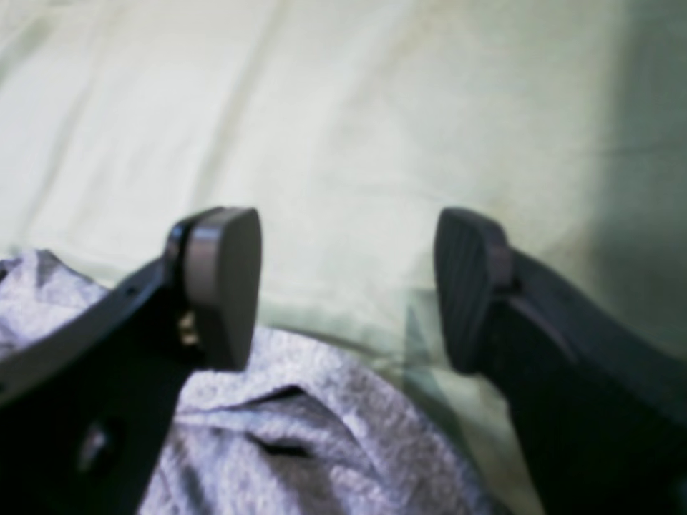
Q1. Is point (184,485) in excess of 6 centimetres from the lens? True or false?
A1. True

Q2. How far from the camera would you say point (203,237) is? Use cm. Number only.
A2. 8.1

Q3. How far back from the lens is point (375,231)? Use cm. Number only.
A3. 17.6

